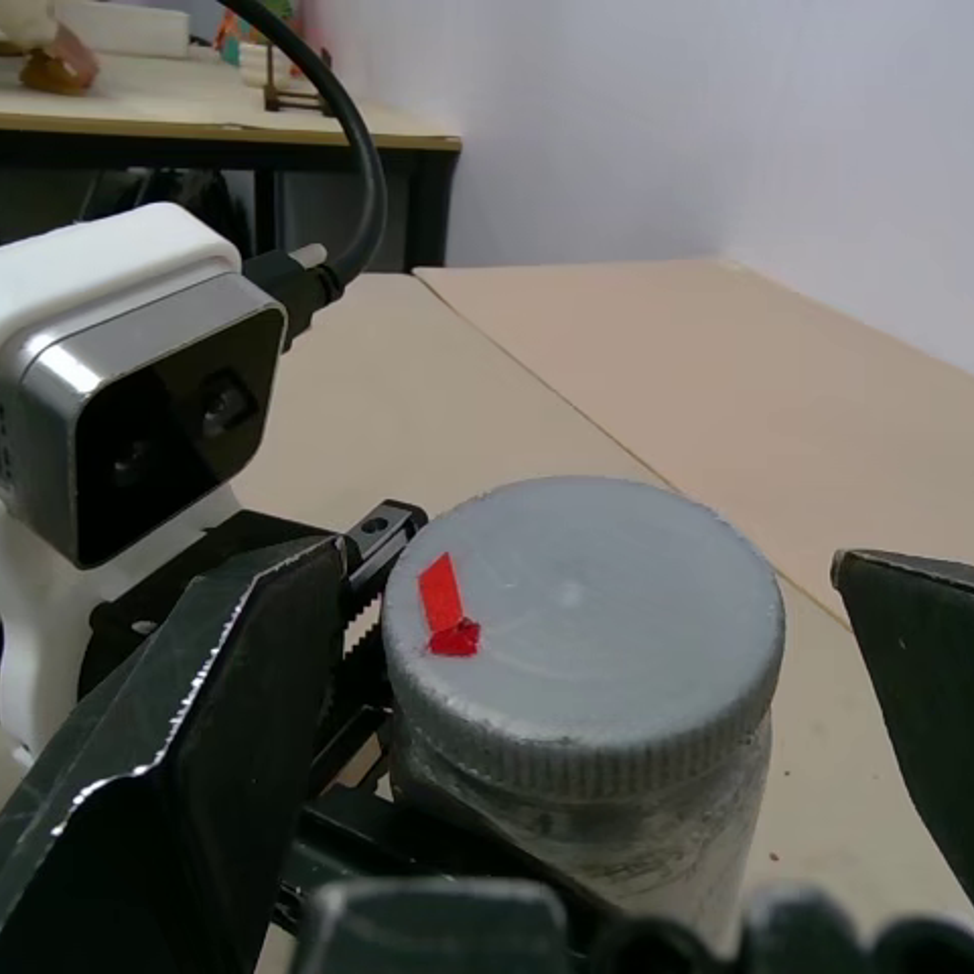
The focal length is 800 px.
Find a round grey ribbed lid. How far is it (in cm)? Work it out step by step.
Location: (625, 664)
Opposite edges: (384, 638), (782, 638)
Size in pixels = 782 - 384 = 398 px
Physical size ≈ 4.6 cm
Depth = focal length · physical size / size in pixels = 800 · 4.6 / 398 = 9.2 cm
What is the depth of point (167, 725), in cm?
6.0
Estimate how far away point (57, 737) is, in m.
0.061
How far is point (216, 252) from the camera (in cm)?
13.2
